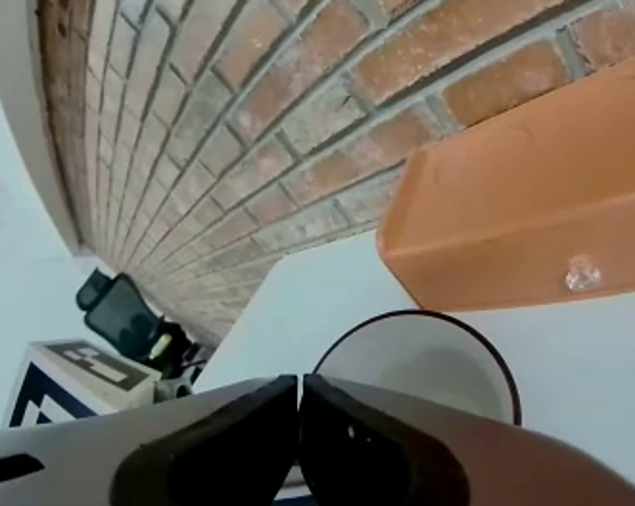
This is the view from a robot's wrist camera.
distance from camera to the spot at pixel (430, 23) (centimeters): 18.6
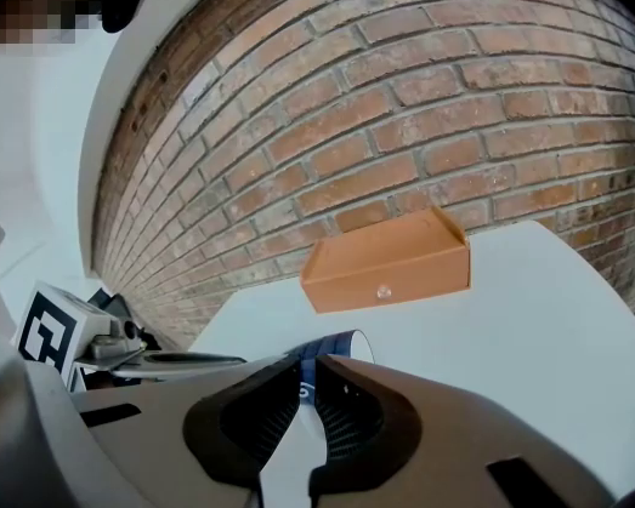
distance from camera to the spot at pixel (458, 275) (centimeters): 21.0
